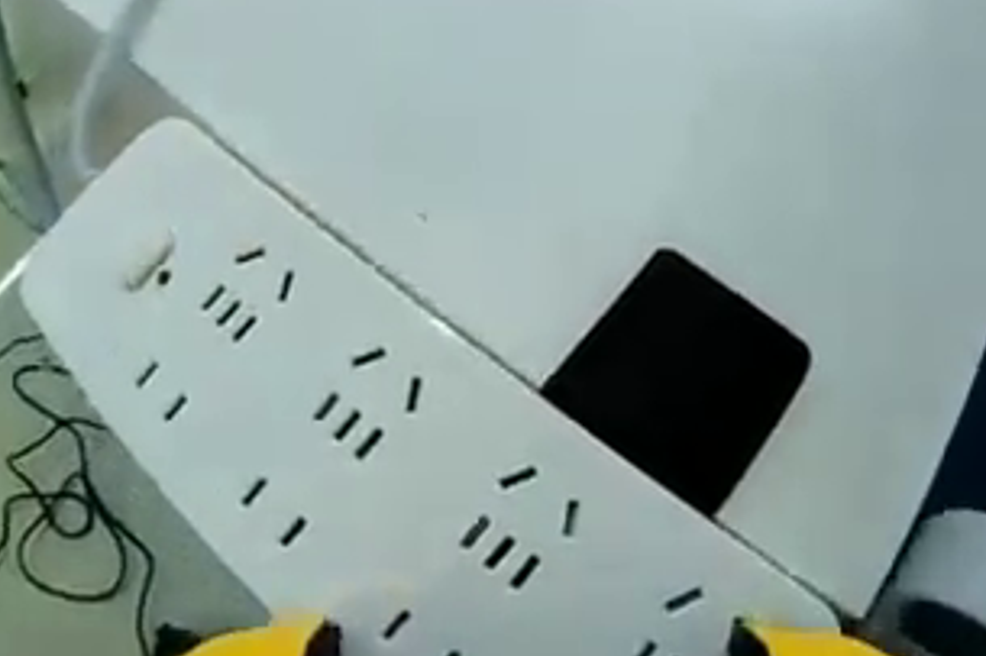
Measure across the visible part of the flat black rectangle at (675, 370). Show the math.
Actual size ≈ 5.0 cm
Endpoints: (602, 316), (765, 438)
Apparent size = √((765 - 602)² + (438 - 316)²) = 204 px
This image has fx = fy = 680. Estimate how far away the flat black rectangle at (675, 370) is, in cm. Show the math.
Depth = focal length × actual size / apparent size = 680 × 5.0 / 204 = 16.7 cm
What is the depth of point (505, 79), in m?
0.204
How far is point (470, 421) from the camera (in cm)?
14.1
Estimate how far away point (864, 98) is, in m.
0.211
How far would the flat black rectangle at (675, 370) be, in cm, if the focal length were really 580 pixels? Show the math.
Depth = focal length × actual size / apparent size = 580 × 5.0 / 204 = 14.2 cm
